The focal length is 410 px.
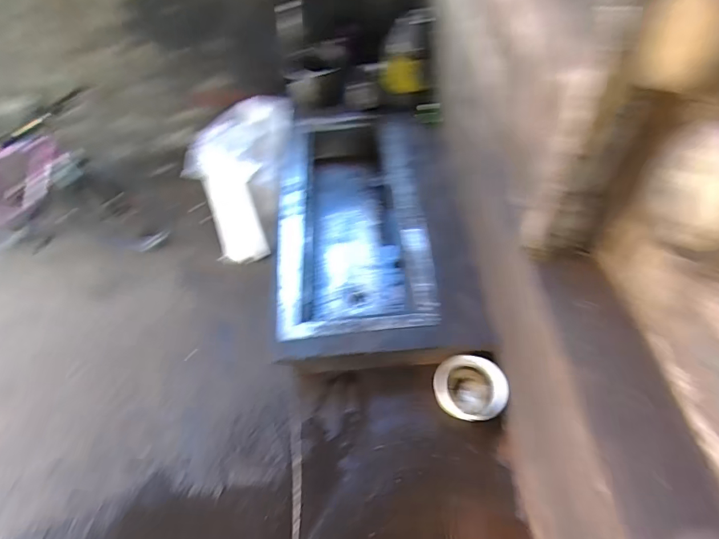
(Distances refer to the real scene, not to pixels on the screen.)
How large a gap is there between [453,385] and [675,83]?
43.78 inches

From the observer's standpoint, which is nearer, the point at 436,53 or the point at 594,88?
the point at 594,88

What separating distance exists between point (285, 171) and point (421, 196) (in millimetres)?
773

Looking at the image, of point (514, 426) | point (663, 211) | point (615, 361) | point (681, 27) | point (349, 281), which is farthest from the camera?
point (349, 281)

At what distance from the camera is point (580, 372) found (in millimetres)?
876

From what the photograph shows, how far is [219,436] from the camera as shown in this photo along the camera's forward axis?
2.19 m

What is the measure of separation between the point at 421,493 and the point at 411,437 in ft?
0.53

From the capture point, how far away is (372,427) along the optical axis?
135.6 centimetres

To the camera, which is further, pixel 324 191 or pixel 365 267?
pixel 324 191

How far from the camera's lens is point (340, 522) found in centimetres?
122.4

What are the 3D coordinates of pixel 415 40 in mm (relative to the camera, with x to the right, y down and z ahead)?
(269, -1096, 1953)

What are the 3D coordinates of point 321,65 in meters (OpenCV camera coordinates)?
(-0.208, -1.124, 2.256)

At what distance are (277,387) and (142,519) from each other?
0.86 m

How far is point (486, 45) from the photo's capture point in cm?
127.6

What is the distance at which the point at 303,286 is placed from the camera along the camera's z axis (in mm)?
1551

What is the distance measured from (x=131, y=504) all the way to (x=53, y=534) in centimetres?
39.2

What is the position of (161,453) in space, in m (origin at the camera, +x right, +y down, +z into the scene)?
(-1.056, 0.983, 2.183)

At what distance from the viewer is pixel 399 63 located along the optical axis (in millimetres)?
2029

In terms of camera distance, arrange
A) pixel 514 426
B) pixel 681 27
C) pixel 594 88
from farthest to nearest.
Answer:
pixel 514 426 > pixel 594 88 > pixel 681 27

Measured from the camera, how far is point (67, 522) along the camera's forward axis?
2.04m

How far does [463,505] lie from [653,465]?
653mm

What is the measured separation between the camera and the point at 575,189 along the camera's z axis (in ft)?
2.91

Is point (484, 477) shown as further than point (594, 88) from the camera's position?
Yes
